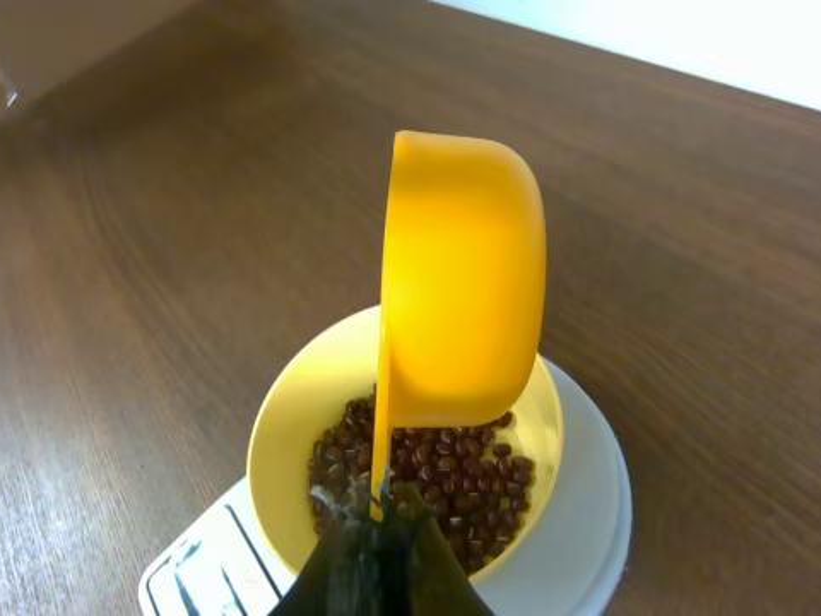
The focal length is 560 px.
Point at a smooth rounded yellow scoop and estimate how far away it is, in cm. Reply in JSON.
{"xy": [466, 245], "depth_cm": 9.5}
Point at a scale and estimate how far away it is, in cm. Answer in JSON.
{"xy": [218, 574], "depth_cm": 25.9}
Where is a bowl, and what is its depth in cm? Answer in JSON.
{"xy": [329, 375], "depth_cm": 24.9}
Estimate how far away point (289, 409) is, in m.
0.236
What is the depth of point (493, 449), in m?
0.233
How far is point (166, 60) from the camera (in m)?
0.711
